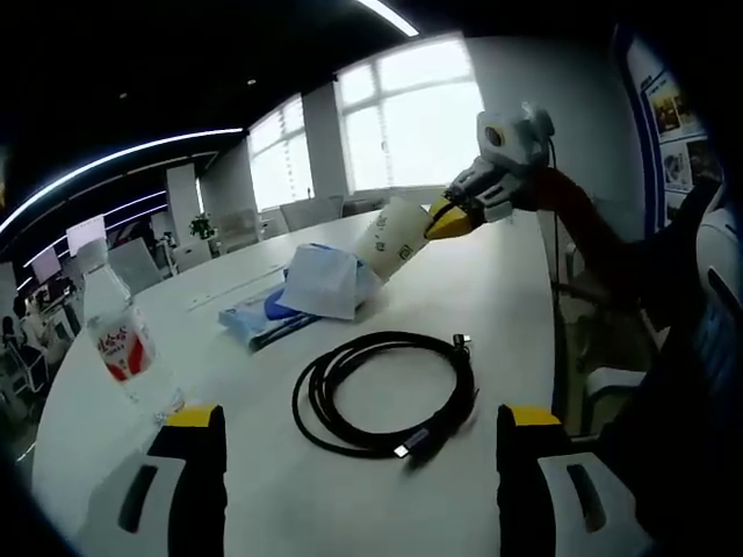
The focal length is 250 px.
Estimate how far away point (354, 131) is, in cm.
257.5
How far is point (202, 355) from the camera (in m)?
0.256
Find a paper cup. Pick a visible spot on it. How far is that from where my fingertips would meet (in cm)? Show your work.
Where the fingertips would meet: at (363, 387), depth: about 12.4 cm
Paper cup: at (392, 238), depth: about 24.6 cm
Forward = object depth - fingertip depth = 24.6 - 12.4 = 12.2 cm
Right of the fingertips: about 2.8 cm
Down from the fingertips: about -10.6 cm
Total distance = sqrt(forward^2 + right^2 + down^2) = sqrt(12.2^2 + 2.8^2 + (-10.6)^2) = 16.4 cm
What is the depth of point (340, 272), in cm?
31.0
